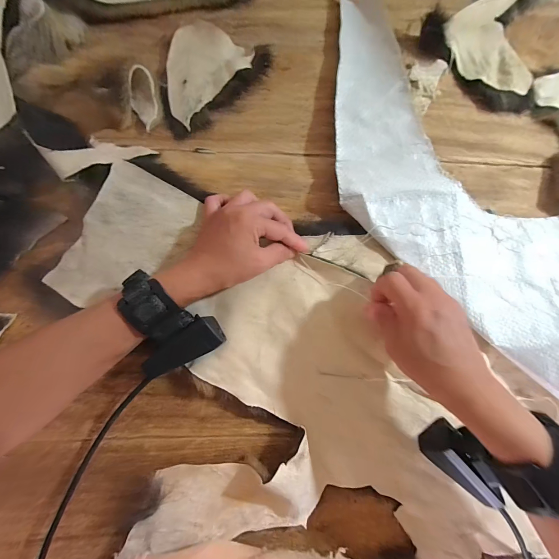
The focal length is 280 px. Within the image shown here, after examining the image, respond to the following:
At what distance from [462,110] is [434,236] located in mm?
184

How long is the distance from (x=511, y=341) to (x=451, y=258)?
0.099m

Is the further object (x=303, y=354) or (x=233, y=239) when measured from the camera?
(x=303, y=354)

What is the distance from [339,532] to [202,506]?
131 millimetres

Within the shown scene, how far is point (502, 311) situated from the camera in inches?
11.48

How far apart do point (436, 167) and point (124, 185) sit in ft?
1.084

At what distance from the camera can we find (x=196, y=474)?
25.8 cm

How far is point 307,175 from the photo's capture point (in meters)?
0.328

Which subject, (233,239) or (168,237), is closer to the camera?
(233,239)

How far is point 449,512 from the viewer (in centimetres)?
26.6

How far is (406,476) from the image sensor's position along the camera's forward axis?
0.890 ft

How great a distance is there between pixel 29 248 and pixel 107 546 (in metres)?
0.286

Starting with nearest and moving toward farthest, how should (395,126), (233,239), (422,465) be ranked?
(233,239)
(422,465)
(395,126)

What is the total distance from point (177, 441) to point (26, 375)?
5.47 inches

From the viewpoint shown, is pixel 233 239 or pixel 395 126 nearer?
pixel 233 239

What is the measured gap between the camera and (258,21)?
353mm

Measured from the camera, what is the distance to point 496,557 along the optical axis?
0.880 feet

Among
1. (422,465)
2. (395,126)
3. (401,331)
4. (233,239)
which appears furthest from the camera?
(395,126)

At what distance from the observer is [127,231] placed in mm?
278

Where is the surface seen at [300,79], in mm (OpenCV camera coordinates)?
(26, -244, 344)

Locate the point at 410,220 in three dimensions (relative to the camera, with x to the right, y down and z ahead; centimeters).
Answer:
(13.9, -6.3, 29.8)

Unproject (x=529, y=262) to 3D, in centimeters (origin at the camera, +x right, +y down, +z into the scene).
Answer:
(26.7, -1.9, 30.0)

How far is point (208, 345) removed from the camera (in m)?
0.254
